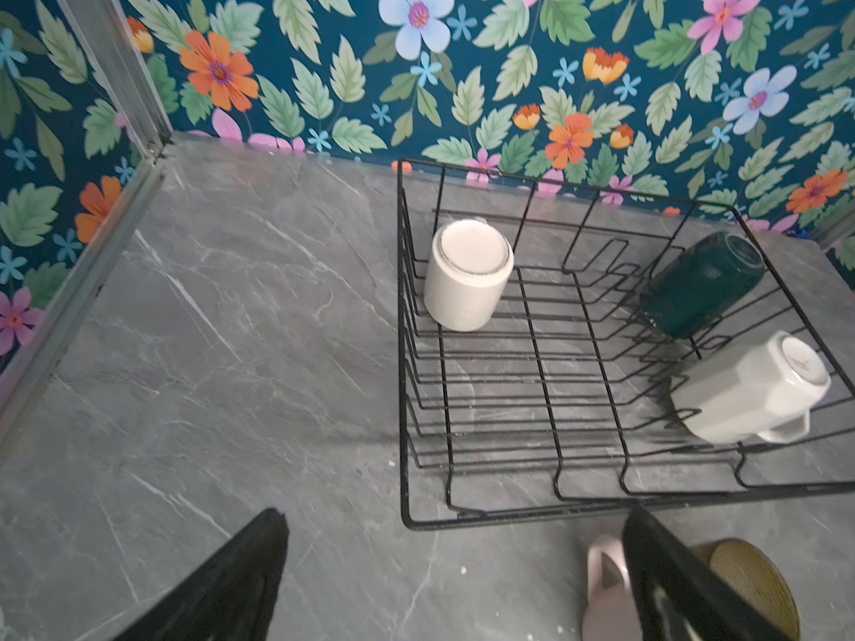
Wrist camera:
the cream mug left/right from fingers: right: 6 millimetres
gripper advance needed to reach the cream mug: 258 millimetres
